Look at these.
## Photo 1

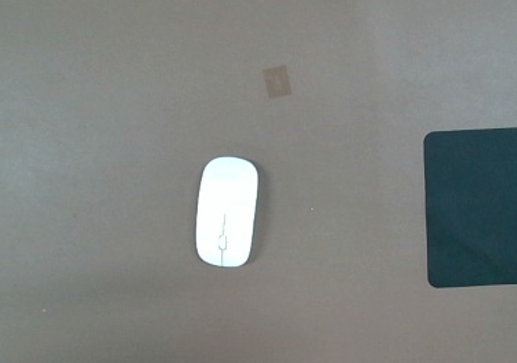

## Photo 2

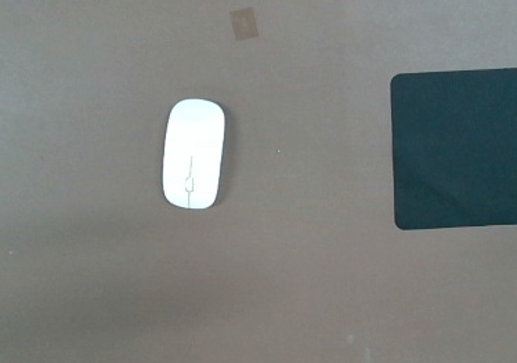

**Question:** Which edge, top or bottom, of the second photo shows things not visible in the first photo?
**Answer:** Bottom

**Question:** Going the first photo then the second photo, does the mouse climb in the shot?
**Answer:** Yes

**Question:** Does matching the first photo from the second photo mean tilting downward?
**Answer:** No

